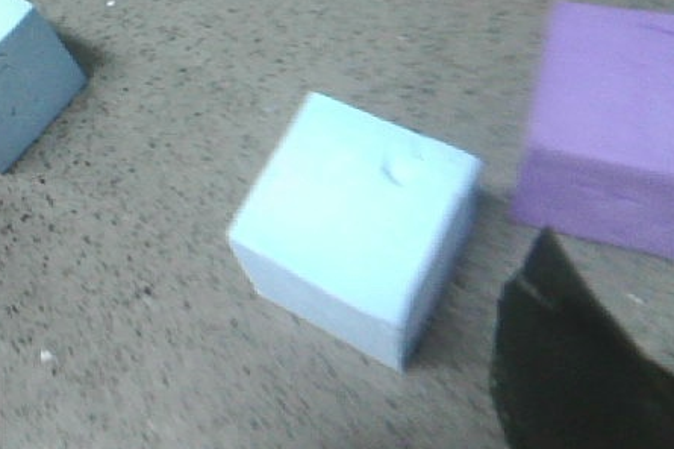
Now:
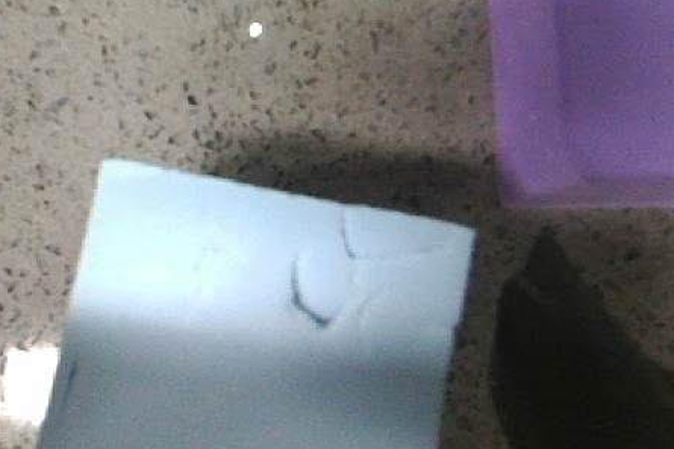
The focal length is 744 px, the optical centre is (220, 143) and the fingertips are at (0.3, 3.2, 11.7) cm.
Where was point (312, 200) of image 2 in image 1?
[404, 130]
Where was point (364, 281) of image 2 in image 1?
[419, 168]
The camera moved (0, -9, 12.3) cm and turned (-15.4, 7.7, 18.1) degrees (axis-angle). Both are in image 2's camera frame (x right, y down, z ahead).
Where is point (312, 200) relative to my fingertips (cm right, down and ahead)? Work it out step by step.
Match in image 1: (404, 130)
Lens distortion: small
Without the rotation = (404, 130) rotated by (15.4, -7.7, -18.1) degrees = (263, -114)
Shift in y = -114 − 200 = -314 px
Pixels from centre = -114 − 143 = -257 px
Depth = (focal length × move down − pixels from centre × move ahead) / shift = (744 × (-9) − (-257) × 12.3) / (-314) = (-6696 − (-3161.1)) / (-314) = -3534.9 / (-314) = 11.3 cm
Right of the camera = (x − centre x) × depth / focal length = (312 − 220) × 11.3 / 744 = 1.4 cm
Down from the camera = (y − centre y) × depth / focal length = (200 − 143) × 11.3 / 744 = 0.9 cm
Offset = (right, down, depth) − fingertips = (1.4, 0.9, 11.3) − (0.3, 3.2, 11.7) = (1.1, -2.3, -0.4) cm
Between the fingers? no
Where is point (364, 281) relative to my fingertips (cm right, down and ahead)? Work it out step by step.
Match in image 1: (419, 168)
Lens distortion: small
Without the rotation = (419, 168) rotated by (15.4, -7.7, -18.1) degrees = (287, -79)
Shift in y = -79 − 281 = -360 px
Pixels from centre = -79 − 143 = -222 px
Depth = (focal length × move down − pixels from centre × move ahead) / shift = (744 × (-9) − (-222) × 12.3) / (-360) = (-6696 − (-2730.6)) / (-360) = -3965.4 / (-360) = 11.0 cm
Right of the camera = (x − centre x) × depth / focal length = (364 − 220) × 11.0 / 744 = 2.1 cm
Down from the camera = (y − centre y) × depth / focal length = (281 − 143) × 11.0 / 744 = 2.0 cm
Offset = (right, down, depth) − fingertips = (2.1, 2.0, 11.0) − (0.3, 3.2, 11.7) = (1.8, -1.2, -0.7) cm
Between the fingers? maybe
